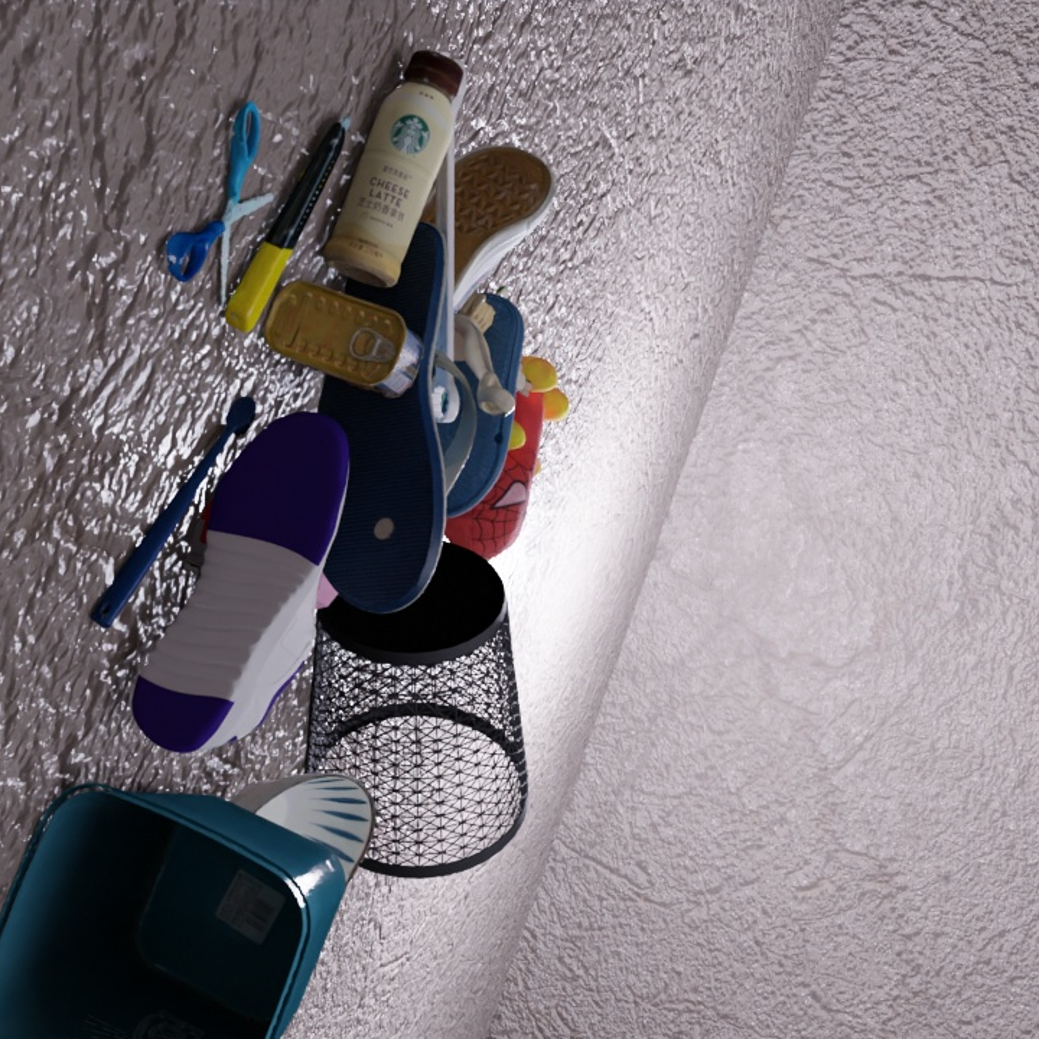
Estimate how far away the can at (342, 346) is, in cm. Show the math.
Opposite edges: (270, 310), (418, 366)
Actual size parallel to the image plane ≈ 10.9 cm
Size in the image = √((418 − 270)² + (366 − 310)²) = 158 px
Focal length ≈ 1320 px
Depth = focal length × actual size / size in the image = 1320 × 10.9 / 158 = 91.1 cm
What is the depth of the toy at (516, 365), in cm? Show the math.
Opposite edges: (505, 291), (515, 394)
Actual size parallel to the image plane ≈ 10.1 cm
Size in the image = √((515 − 505)² + (394 − 291)²) = 103 px
Depth = focal length × actual size / size in the image = 1320 × 10.1 / 103 = 129.4 cm
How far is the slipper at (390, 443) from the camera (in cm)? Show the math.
Opposite edges: (417, 227), (417, 599)
Actual size parallel to the image plane ≈ 27.0 cm
Size in the image = 599 − 227 = 372 px
Depth = focal length × actual size / size in the image = 1320 × 27.0 / 372 = 95.8 cm
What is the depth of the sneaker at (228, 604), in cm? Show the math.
Opposite edges: (326, 415), (187, 753)
Actual size parallel to the image plane ≈ 25.2 cm
Size in the image = √((326 − 187)² + (753 − 415)²) = 365 px
Depth = focal length × actual size / size in the image = 1320 × 25.2 / 365 = 91.1 cm
